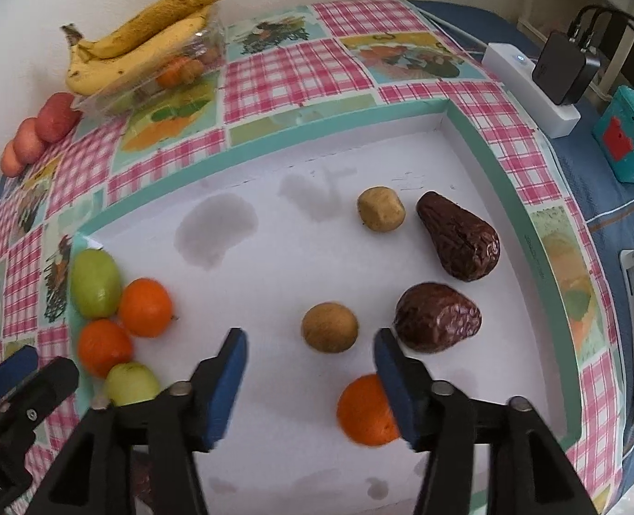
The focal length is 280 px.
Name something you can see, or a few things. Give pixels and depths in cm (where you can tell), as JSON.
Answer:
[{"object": "lone orange", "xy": [367, 411], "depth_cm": 10.5}, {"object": "large green fruit", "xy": [95, 283], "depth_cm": 13.9}, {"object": "white tray", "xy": [264, 277], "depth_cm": 15.9}, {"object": "clear plastic box", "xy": [158, 80]}, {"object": "brown round fruit", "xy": [331, 327], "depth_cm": 12.5}, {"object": "tan round fruit", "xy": [381, 209], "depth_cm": 14.1}]

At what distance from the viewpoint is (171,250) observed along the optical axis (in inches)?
6.76

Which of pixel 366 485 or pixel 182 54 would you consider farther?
pixel 182 54

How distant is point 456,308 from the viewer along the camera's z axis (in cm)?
11.4

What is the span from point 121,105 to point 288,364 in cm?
31.6

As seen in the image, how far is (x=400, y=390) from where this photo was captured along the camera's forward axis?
7.9 centimetres

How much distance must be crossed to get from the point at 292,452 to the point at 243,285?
100 millimetres

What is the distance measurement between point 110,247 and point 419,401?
22.6 centimetres

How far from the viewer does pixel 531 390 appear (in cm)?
11.9

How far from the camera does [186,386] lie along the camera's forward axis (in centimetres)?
7.1

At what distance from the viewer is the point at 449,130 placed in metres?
0.166

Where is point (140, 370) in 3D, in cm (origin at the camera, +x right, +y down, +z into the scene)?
(-9.8, 6.3, 12.5)

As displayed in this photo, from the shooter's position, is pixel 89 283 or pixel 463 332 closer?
pixel 463 332

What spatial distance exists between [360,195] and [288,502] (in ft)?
0.600

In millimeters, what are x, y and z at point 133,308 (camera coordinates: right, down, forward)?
(-102, 28, 132)

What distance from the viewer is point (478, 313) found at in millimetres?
121

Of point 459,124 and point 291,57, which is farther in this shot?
point 291,57

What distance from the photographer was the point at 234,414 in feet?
0.444
